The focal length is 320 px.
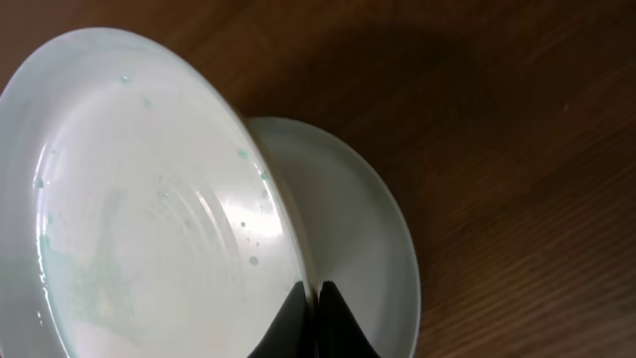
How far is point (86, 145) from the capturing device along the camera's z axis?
131 millimetres

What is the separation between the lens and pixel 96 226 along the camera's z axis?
0.433 ft

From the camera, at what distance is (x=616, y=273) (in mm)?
141

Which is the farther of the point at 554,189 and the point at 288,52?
the point at 288,52

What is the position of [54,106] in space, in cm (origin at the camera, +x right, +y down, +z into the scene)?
(-10.9, -3.0, 13.3)

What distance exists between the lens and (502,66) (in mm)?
170

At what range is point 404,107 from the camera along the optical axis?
0.184 meters

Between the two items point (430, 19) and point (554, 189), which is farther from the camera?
point (430, 19)

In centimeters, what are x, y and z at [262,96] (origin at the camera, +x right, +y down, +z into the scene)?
(-3.5, -5.5, 21.8)

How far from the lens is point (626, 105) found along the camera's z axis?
5.85 inches

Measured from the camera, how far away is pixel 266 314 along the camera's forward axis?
0.119 metres

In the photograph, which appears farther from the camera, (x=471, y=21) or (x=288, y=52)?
(x=288, y=52)

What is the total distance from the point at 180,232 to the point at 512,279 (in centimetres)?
15.2

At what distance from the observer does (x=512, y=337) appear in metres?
0.150

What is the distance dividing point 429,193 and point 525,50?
3.52 inches

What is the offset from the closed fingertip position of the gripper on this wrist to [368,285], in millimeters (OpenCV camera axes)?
(29, 24, 80)

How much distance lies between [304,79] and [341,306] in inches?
6.49

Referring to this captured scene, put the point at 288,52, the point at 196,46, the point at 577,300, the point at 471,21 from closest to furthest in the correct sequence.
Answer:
the point at 577,300 < the point at 471,21 < the point at 288,52 < the point at 196,46

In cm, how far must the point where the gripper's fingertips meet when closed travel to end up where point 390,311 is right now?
9.1

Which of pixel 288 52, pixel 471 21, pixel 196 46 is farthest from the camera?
pixel 196 46

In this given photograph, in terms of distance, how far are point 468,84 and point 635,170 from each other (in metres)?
0.083

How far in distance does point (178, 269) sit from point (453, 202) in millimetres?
135

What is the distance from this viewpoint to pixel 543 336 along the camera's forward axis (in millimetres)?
146

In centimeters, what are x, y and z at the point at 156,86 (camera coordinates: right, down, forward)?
(-6.0, -3.5, 12.2)

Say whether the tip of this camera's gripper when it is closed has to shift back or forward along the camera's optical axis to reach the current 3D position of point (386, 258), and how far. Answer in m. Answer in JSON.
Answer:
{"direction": "forward", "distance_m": 0.079}

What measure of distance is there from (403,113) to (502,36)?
6.5 cm

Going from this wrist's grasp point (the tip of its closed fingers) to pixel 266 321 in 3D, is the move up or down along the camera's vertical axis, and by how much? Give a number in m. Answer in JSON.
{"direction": "down", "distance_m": 0.019}
